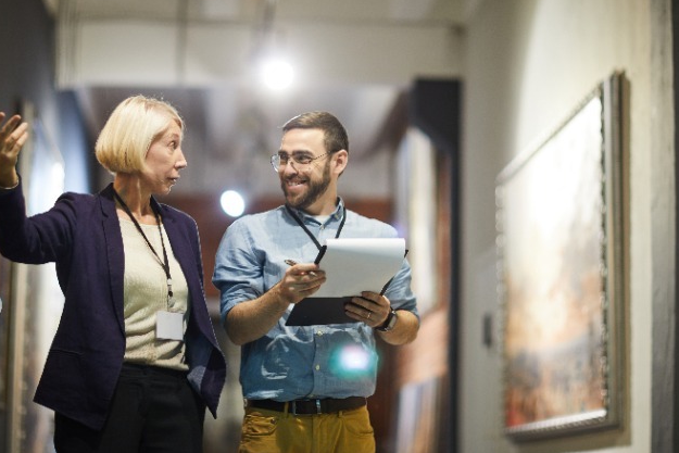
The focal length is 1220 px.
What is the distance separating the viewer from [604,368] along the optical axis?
5239 millimetres

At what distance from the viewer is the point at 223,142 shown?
1177 centimetres

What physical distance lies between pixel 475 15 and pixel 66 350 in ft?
19.8

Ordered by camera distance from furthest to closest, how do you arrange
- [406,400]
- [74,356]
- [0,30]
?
[406,400] > [0,30] > [74,356]

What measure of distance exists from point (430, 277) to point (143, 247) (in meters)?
6.12

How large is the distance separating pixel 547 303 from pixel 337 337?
10.3 feet

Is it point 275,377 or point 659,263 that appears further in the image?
point 659,263

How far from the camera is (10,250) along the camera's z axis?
287cm

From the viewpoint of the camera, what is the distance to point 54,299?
748cm

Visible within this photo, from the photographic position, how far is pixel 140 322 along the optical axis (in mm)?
3034

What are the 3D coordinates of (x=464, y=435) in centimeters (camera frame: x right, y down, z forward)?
(87, 145, 851)

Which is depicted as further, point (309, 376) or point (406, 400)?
point (406, 400)

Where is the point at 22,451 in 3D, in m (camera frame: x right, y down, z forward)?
(-1.81, 1.28, 6.93)

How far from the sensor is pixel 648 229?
16.0 ft

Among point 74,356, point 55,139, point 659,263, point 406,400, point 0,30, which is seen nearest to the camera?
point 74,356

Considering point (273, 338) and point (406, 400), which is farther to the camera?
point (406, 400)

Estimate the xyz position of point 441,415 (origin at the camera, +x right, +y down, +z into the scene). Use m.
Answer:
(0.72, 1.33, 8.64)

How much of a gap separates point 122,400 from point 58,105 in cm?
586

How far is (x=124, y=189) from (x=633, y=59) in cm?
269

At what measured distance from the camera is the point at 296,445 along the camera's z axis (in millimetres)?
3249

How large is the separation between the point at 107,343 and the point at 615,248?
9.28 feet

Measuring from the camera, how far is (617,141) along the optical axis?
5.21 metres

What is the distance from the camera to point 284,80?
25.4 ft
